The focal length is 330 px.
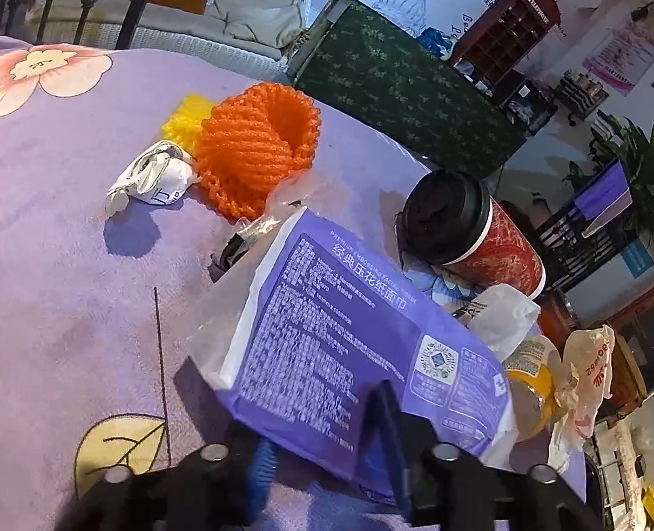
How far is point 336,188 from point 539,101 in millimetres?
3049

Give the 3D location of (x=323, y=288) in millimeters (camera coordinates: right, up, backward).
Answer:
(-1, -8, -118)

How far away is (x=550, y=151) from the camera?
2.278m

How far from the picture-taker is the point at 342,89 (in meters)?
1.992

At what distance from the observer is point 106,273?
134 mm

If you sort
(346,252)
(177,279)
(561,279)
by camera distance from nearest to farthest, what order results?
1. (346,252)
2. (177,279)
3. (561,279)

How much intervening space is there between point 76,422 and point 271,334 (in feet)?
0.285

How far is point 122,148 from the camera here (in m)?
0.181

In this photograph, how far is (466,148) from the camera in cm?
248.2

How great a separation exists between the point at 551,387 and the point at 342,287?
0.165m

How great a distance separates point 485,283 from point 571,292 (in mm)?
2372

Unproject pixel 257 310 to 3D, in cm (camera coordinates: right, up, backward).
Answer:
(-2.1, -1.3, -9.7)

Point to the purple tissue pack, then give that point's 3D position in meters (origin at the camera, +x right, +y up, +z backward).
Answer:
(359,345), at (0.012, -0.028, -0.116)

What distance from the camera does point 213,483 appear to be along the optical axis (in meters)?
0.062

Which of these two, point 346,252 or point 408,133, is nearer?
point 346,252

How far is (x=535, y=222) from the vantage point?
4.820 ft

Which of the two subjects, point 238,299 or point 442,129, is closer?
point 238,299

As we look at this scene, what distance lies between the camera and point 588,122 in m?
1.938
